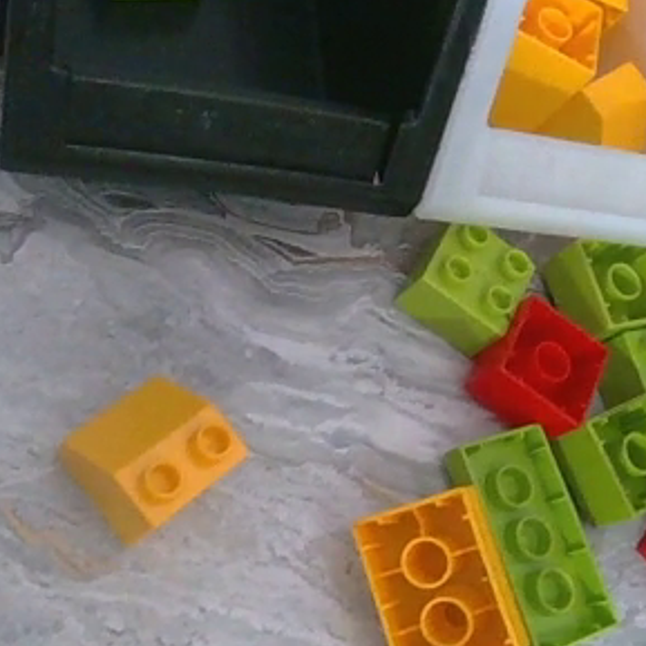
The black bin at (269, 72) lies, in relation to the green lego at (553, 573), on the left side of it in the image.
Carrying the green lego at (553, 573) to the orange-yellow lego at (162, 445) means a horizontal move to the left in the frame.
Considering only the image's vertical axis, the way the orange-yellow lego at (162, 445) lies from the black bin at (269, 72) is down.
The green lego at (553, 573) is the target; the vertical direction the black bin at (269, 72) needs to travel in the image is down.
